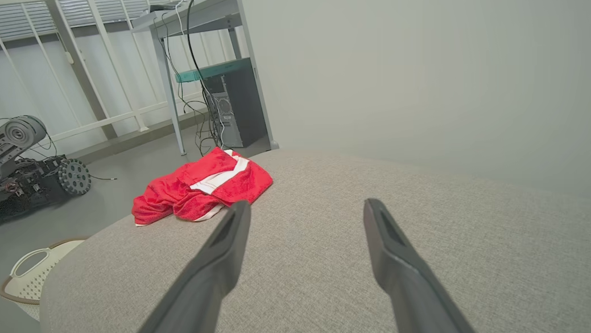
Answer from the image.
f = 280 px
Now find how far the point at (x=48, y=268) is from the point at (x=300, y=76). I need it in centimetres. 87.9 centimetres
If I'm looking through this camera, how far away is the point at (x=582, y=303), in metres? 0.174 metres
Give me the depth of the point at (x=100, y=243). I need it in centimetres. 40.9 centimetres
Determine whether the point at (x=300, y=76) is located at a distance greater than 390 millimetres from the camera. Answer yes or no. yes
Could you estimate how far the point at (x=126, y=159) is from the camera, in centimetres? 204.8 centimetres
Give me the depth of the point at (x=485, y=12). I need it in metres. 0.506 metres
